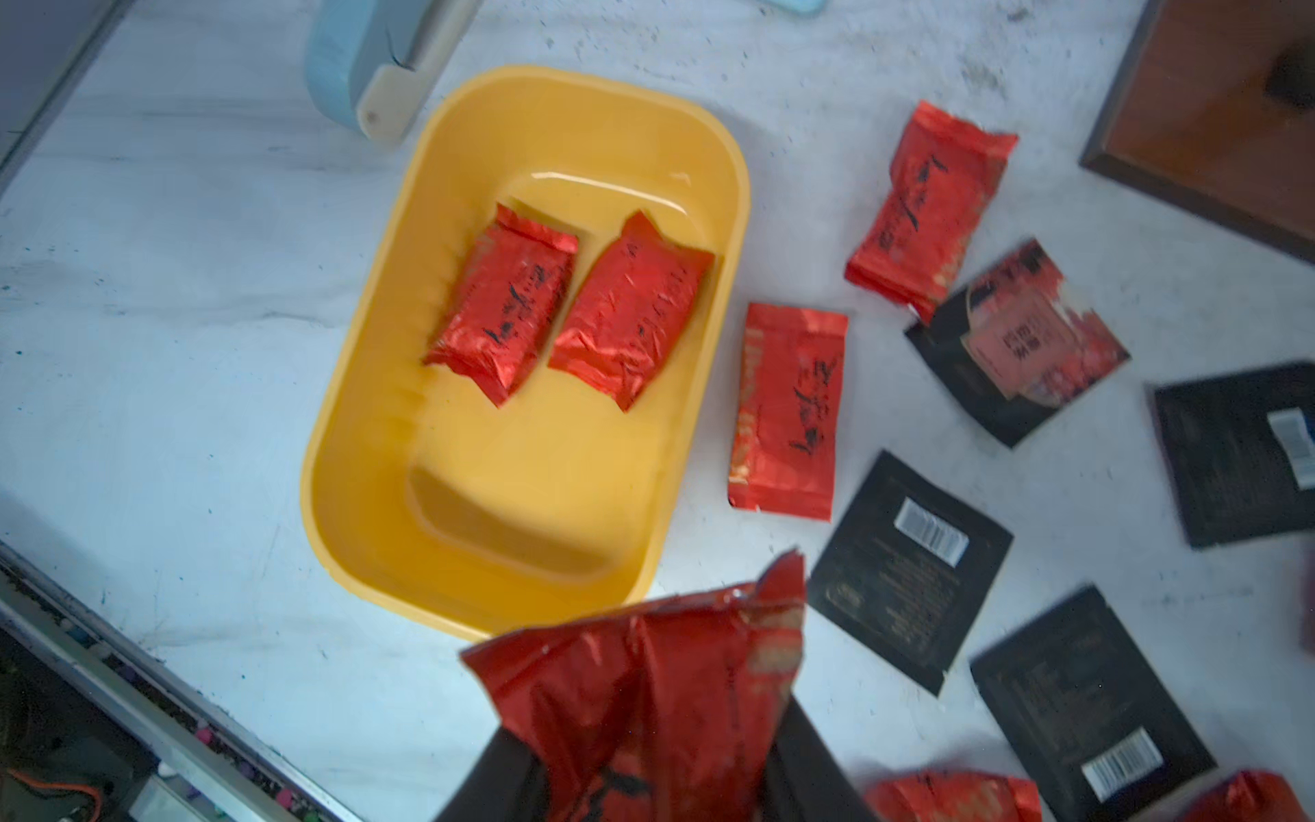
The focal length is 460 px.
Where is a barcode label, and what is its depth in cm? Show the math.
Pixel: (1130, 760)
Opposite edges: (1090, 785), (1154, 744)
Apparent span = √((1154 − 1090)² + (785 − 744)²) = 76 px
Actual span ≈ 3.6 cm
Distance from the camera = focal length × actual span / apparent span = 460 × 3.6 / 76 = 21.8 cm
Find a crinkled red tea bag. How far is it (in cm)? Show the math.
Pixel: (514, 286)
Opposite edges: (472, 379), (539, 223)
Apparent span = √((539 − 472)² + (379 − 223)²) = 170 px
Actual span ≈ 9.1 cm
Distance from the camera = focal length × actual span / apparent span = 460 × 9.1 / 170 = 24.6 cm
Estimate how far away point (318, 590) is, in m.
0.264
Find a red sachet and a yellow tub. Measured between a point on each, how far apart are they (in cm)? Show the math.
Red sachet: pixel (792, 364), depth ≈ 25.2 cm
Yellow tub: pixel (486, 518), depth ≈ 26.0 cm
Offset in the image plane ≈ 18.8 cm
Depth offset = 26.0 − 25.2 = 0.8 cm
Total distance = √(offset in the image plane² + depth offset²) = √(18.8² + 0.8²) = 18.8 cm
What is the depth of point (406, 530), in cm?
24.8
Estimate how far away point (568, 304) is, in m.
0.274
